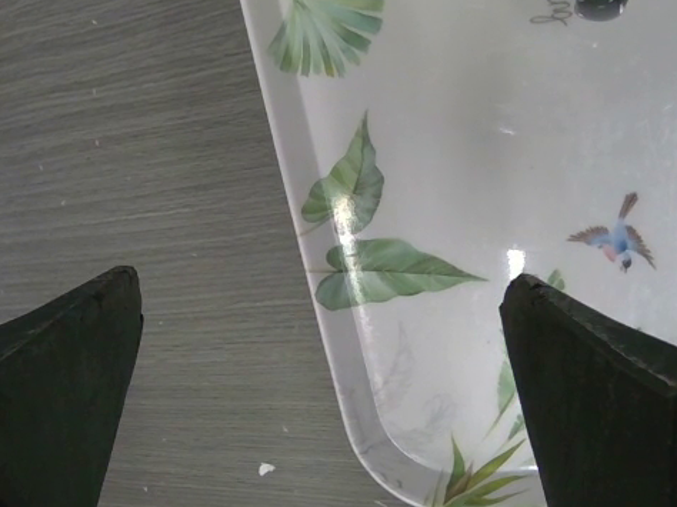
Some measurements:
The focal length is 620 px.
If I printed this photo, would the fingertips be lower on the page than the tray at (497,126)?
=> Yes
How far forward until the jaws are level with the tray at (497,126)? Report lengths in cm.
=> 10.9 cm
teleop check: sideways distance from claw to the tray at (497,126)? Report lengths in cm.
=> Right: 7.2 cm
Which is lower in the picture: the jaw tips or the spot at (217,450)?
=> The spot at (217,450)
